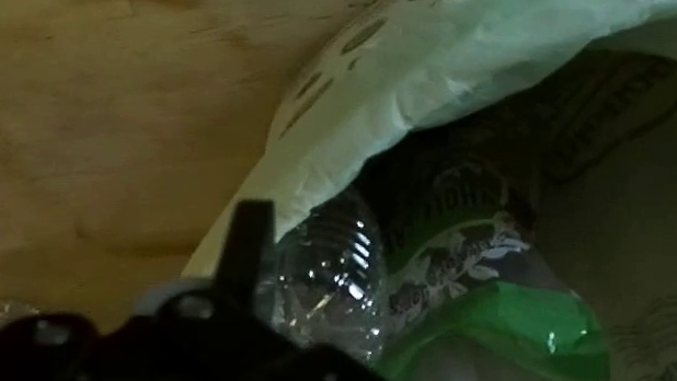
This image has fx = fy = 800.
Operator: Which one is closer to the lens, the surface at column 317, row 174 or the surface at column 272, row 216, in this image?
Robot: The surface at column 272, row 216.
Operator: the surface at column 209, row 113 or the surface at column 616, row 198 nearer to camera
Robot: The surface at column 616, row 198.
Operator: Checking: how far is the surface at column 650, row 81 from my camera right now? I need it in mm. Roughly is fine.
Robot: 417 millimetres.
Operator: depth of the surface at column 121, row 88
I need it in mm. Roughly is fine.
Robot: 467 millimetres.
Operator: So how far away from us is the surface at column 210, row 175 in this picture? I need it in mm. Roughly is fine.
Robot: 497 millimetres.
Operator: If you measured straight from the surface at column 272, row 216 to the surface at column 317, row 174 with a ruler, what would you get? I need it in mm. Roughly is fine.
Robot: 122 millimetres.
